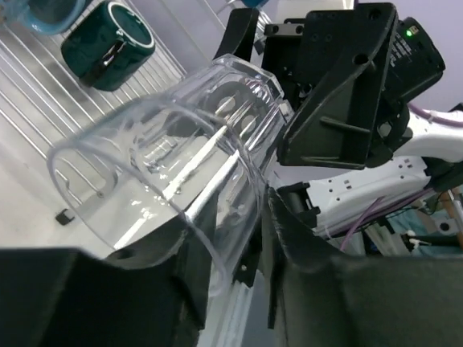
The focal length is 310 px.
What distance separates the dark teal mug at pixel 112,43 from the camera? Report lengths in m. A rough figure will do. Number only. 0.37
